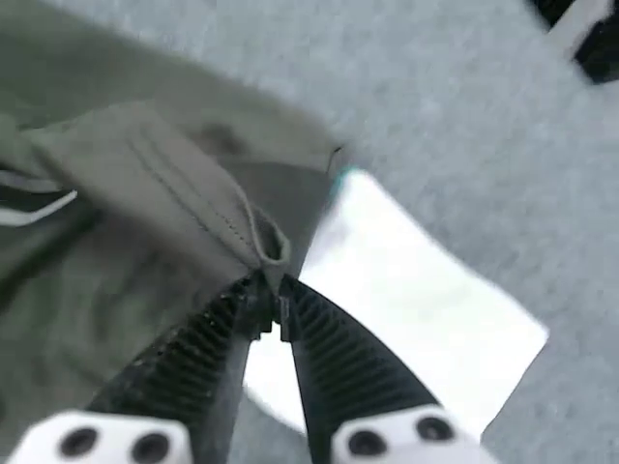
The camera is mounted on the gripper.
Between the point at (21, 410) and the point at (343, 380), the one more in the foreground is the point at (343, 380).
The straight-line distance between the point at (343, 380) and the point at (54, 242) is 0.20 m.
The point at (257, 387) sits 0.24 m from the camera.
